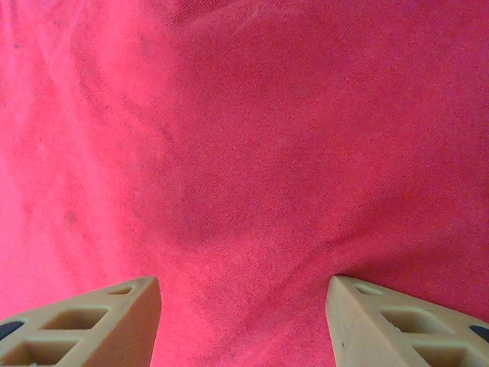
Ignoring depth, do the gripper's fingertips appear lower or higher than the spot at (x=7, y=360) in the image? Higher
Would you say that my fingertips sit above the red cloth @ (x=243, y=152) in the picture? No
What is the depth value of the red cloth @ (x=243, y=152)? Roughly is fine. Roughly 4 in
